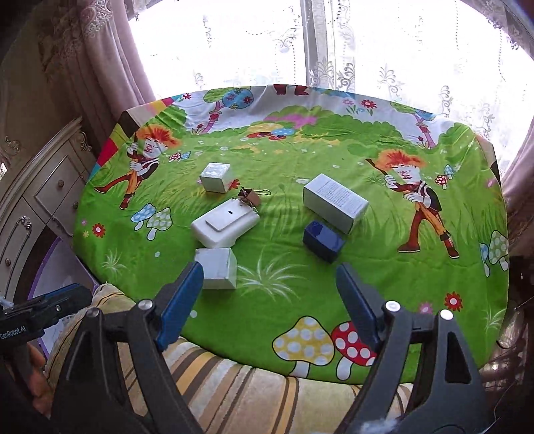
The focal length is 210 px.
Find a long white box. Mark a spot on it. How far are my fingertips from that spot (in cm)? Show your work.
Where the fingertips would meet: pixel (272, 264), depth ≈ 12.9 cm
Long white box: pixel (335, 201), depth ≈ 25.6 cm
Forward = object depth - fingertip depth = 25.6 - 12.9 = 12.7 cm
Right of the fingertips ≈ 8.3 cm
Down from the fingertips ≈ -4.4 cm
Straight-line distance = √(forward² + right² + down²) = √(12.7² + 8.3² + (-4.4)²) = 15.8 cm
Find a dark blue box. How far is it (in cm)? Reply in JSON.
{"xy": [322, 241], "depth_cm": 23.1}
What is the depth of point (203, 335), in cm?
19.4
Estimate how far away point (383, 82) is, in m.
0.459
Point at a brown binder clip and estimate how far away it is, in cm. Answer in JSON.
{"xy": [250, 197], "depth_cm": 29.7}
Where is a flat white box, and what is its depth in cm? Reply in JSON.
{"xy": [225, 224], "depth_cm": 26.7}
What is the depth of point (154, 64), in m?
0.560
